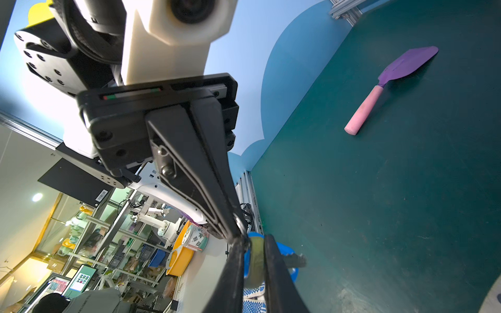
To grab the pink handle, should the gripper head left or right in the camera's view?
[A] right [B] left
A
Would a small leftward shift of the gripper, as seen by the wrist camera, take it away from or toward the pink handle?
[A] toward [B] away from
B
